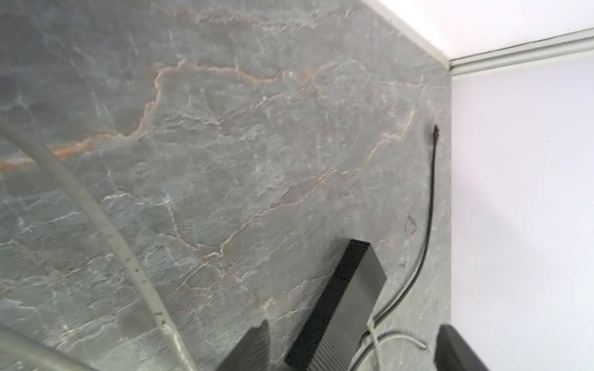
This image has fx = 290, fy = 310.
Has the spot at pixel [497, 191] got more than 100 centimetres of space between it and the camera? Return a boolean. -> false
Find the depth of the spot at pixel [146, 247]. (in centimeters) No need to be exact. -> ~20 centimetres
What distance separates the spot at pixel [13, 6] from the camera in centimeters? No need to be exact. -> ~16 centimetres
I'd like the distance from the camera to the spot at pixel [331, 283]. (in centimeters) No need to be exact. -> ~32 centimetres
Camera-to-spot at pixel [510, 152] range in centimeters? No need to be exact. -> ~59 centimetres
